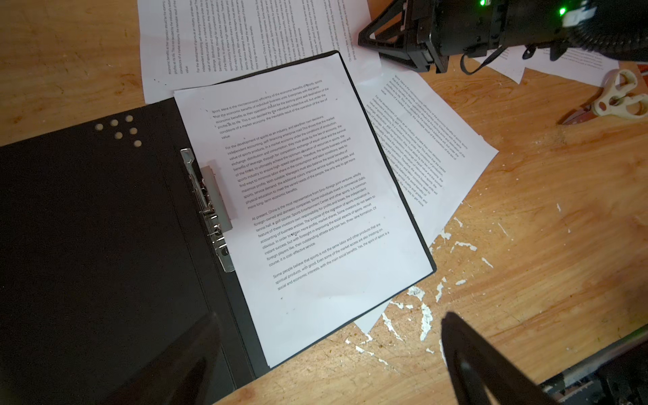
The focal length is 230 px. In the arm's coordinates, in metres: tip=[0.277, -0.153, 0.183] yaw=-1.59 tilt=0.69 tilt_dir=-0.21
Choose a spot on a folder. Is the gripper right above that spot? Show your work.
Folder: pixel (87, 227)
Where the gripper would land: (302, 276)
Gap right in the picture ≈ -0.221 m
Gap up in the picture ≈ 0.049 m
Picture right, in the arm's axes = (cos(yaw), sin(yaw)) = (cos(-1.59), sin(-1.59)) = (-0.019, -1.000)
Picture up, in the arm's axes = (-sin(yaw), cos(yaw)) = (1.000, -0.019)
Move = gap right × picture right + gap up × picture up = -0.221 × (-0.019, -1.000) + 0.049 × (1.000, -0.019) = (0.053, 0.220) m
Goal = tip + move = (0.277, -0.153) + (0.053, 0.220) = (0.330, 0.067) m
Distance to move = √(0.053² + 0.220²) = 0.226 m
Lined up (within 0.02 m)? 0.226 ≥ 0.02, so no
